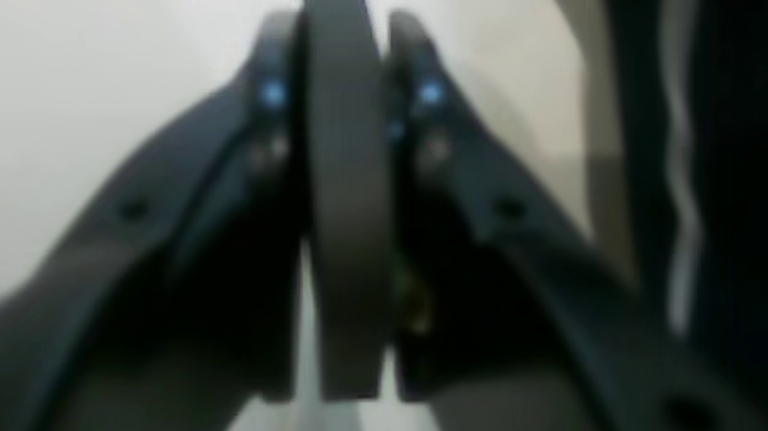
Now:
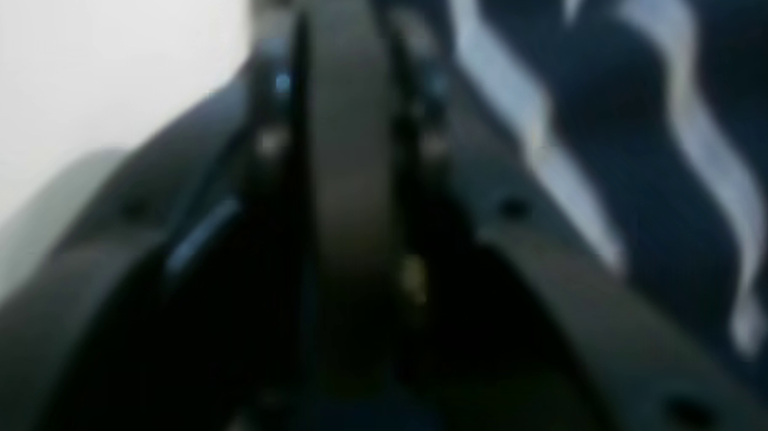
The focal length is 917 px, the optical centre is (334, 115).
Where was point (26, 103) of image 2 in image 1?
out of view
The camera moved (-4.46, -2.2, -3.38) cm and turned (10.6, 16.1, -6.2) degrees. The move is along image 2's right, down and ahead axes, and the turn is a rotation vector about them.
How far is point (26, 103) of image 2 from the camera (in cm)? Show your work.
Match in image 1: out of view, so can't triangulate
Estimated depth ≈ 14.3 cm
